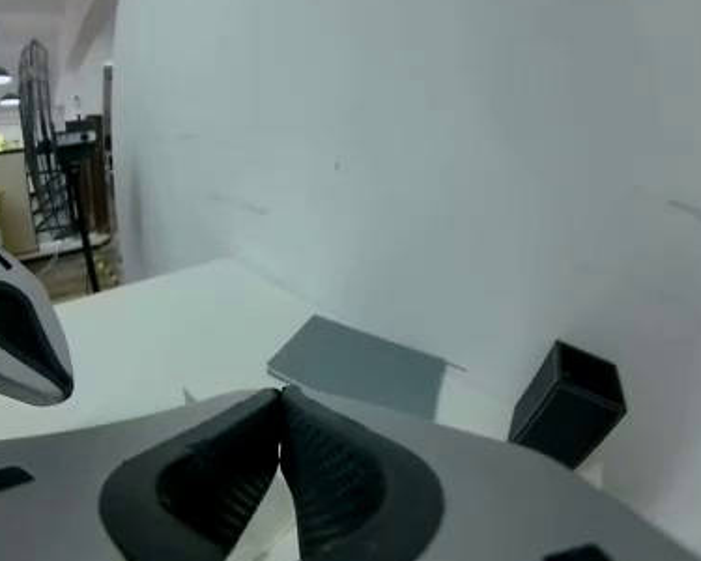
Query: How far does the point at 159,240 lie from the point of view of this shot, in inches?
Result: approx. 39.0 in
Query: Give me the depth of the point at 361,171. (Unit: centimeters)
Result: approx. 44.2 cm
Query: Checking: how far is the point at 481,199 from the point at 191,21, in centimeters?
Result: approx. 92.5 cm
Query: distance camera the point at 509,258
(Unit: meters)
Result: approx. 0.371 m
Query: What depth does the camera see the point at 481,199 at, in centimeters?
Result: approx. 36.6 cm
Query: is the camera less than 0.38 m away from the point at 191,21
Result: no
